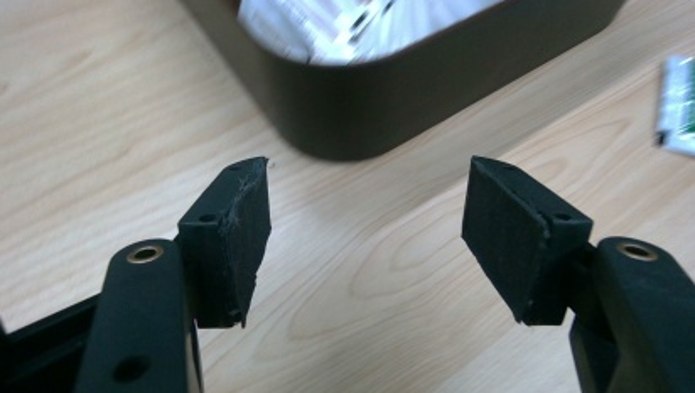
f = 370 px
Distance of the surface at <63, 338> from the lens? Give it in cm. Reply in plain English.
Maybe 6.5 cm.
Can you see a packet? True or false?
true
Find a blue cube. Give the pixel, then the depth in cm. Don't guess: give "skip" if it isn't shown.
skip
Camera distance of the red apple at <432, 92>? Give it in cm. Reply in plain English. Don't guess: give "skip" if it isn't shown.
skip
